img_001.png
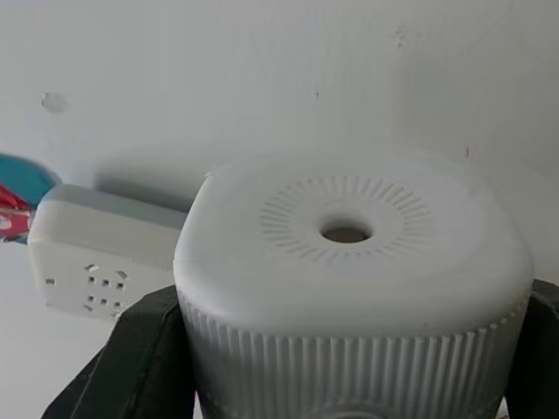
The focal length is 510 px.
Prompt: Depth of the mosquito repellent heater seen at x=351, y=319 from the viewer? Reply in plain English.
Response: The camera is separated from the mosquito repellent heater seen at x=351, y=319 by 6.7 centimetres.

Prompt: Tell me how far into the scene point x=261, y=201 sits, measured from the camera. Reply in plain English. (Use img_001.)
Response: In camera coordinates, point x=261, y=201 has a depth of 8.9 centimetres.

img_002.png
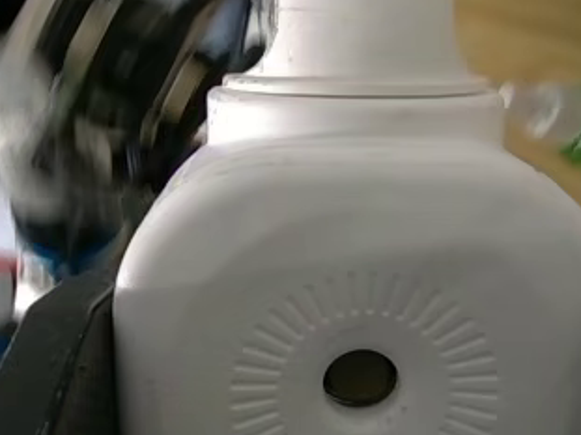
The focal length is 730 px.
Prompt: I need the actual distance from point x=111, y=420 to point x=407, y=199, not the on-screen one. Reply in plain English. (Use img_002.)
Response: Going straight from point x=111, y=420 to point x=407, y=199 covers 4.0 centimetres.

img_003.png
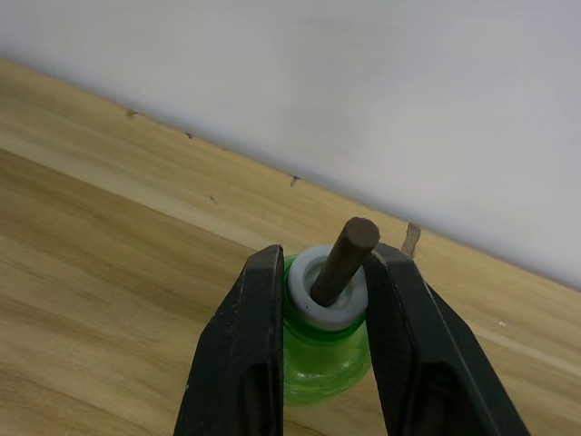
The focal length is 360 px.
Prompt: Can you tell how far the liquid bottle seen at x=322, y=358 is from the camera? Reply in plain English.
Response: From where the picture was taken, the liquid bottle seen at x=322, y=358 is about 9.1 centimetres away.

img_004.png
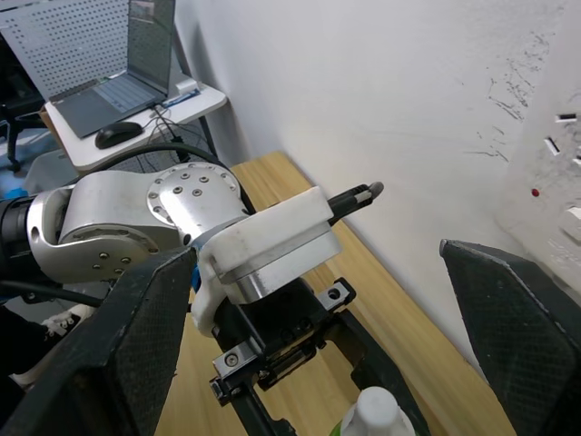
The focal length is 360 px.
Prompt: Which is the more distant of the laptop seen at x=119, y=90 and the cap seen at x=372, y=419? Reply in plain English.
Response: For the laptop seen at x=119, y=90 versus the cap seen at x=372, y=419, the deeper object is the laptop.

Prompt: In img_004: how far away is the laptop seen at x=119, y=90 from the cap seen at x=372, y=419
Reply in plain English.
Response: The distance separating the cap seen at x=372, y=419 and the laptop seen at x=119, y=90 is roughly 104.4 centimetres.

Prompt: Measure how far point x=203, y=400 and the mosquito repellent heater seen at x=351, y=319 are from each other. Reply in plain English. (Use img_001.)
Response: distance from point x=203, y=400 to the mosquito repellent heater seen at x=351, y=319 is roughly 3.2 centimetres

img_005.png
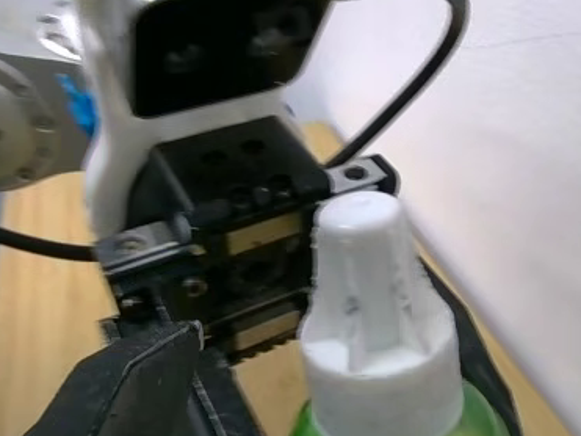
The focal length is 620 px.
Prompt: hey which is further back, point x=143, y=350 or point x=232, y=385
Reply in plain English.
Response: In this photo, of point x=143, y=350 and point x=232, y=385, the more distant one is point x=232, y=385.

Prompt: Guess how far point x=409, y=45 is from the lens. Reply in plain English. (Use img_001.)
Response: The camera's distance to point x=409, y=45 comes out to 16.7 centimetres.

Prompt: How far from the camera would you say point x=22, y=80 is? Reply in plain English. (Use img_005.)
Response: The camera is separated from point x=22, y=80 by 19.3 centimetres.

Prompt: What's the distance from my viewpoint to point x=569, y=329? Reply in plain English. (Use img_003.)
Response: Point x=569, y=329 sits 19.4 centimetres from the camera.

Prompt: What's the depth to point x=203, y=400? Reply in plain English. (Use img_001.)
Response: As far as I can tell, point x=203, y=400 is 8.2 centimetres from the camera.

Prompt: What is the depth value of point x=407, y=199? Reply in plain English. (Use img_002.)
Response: Relative to the camera, point x=407, y=199 sits at a depth of 7.5 centimetres.

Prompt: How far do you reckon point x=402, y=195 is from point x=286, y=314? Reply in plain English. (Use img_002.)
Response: Going straight from point x=402, y=195 to point x=286, y=314 covers 1.8 centimetres.

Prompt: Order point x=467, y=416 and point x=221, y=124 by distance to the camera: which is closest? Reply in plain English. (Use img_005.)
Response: Depth-wise, of point x=467, y=416 and point x=221, y=124, the nearer is point x=467, y=416.

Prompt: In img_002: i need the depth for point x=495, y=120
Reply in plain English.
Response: Seen from the camera, point x=495, y=120 lies at a depth of 8.4 centimetres.

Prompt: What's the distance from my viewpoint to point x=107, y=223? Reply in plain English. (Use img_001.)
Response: Seen from the camera, point x=107, y=223 lies at a depth of 21.2 centimetres.

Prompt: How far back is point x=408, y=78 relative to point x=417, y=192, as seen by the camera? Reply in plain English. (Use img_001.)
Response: Depth-wise, point x=408, y=78 exceeds point x=417, y=192 by 8.8 centimetres.

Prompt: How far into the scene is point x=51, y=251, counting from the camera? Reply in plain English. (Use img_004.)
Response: The range from the camera to point x=51, y=251 is 18.9 centimetres.

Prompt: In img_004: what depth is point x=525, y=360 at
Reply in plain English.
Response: The camera sees point x=525, y=360 at a depth of 6.9 centimetres.

